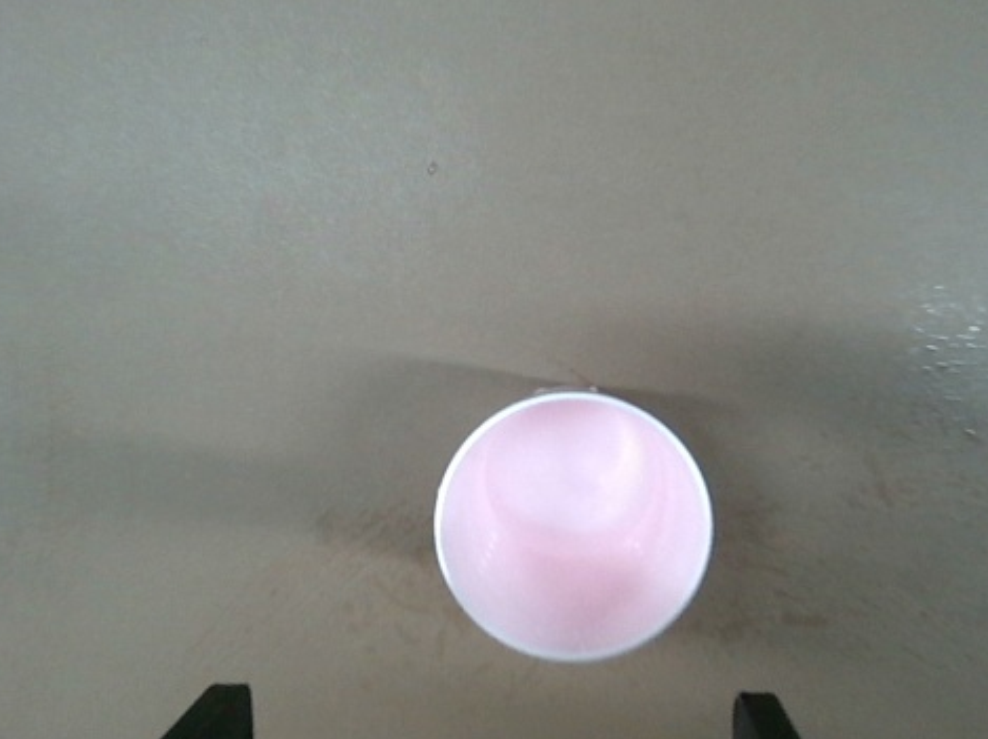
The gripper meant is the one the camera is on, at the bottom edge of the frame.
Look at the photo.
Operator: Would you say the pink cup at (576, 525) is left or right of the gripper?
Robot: right
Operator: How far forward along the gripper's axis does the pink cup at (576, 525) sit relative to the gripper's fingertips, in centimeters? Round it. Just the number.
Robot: 15
